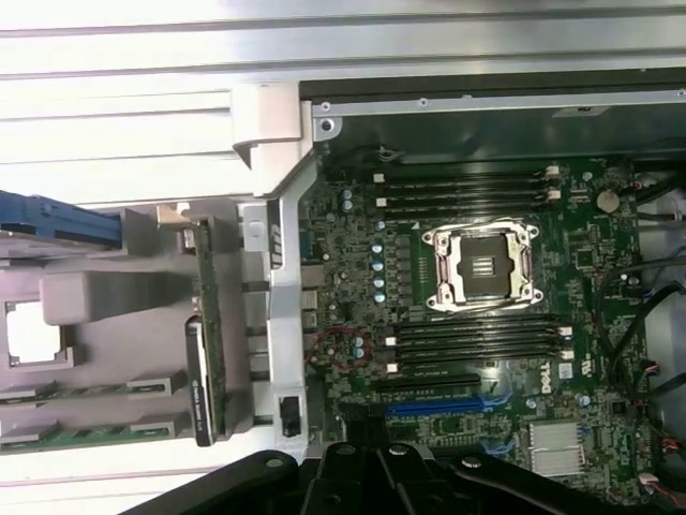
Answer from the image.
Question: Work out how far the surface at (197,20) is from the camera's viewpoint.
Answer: 38.4 cm

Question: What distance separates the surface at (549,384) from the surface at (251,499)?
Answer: 34.3 cm

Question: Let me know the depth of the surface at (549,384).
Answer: 36.5 cm

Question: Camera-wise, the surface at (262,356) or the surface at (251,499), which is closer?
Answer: the surface at (251,499)

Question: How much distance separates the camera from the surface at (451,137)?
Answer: 28.2 cm

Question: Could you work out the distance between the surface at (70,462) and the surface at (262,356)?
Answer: 19.2 cm

